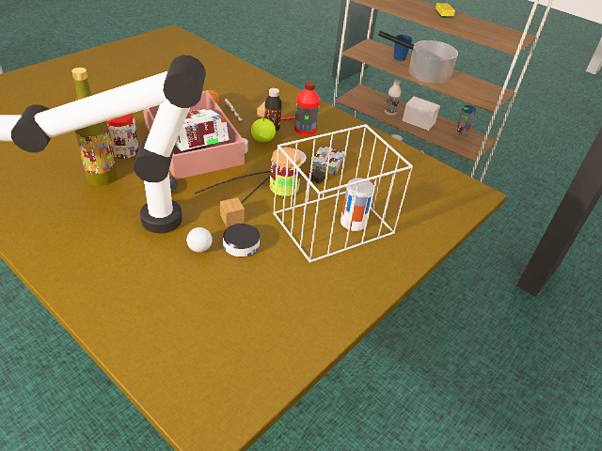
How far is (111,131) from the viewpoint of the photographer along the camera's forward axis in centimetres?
139.2

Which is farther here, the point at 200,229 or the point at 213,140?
the point at 213,140

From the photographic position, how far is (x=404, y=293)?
118.0 cm

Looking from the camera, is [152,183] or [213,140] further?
[213,140]

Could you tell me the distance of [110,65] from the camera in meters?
1.853

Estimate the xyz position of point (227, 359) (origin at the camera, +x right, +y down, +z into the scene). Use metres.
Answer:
(-0.142, 0.257, 1.013)

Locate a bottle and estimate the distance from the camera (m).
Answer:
[274, 108], 1.570 m

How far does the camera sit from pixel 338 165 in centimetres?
148.3

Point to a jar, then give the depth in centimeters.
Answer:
(282, 171), 133.3 centimeters

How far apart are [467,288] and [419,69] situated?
3.236 feet

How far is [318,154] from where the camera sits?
4.931 feet

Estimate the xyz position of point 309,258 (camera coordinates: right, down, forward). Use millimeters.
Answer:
(21, 77, 1213)

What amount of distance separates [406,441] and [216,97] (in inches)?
48.56

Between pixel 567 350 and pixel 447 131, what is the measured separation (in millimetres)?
1138

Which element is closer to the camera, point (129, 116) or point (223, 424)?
point (223, 424)

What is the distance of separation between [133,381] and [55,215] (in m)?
0.517

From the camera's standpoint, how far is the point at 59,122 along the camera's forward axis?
3.637ft

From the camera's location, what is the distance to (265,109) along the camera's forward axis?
1.586 metres

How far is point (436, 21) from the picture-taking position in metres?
2.241

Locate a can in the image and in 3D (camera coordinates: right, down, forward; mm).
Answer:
[359,205], at (139, -48, 1253)
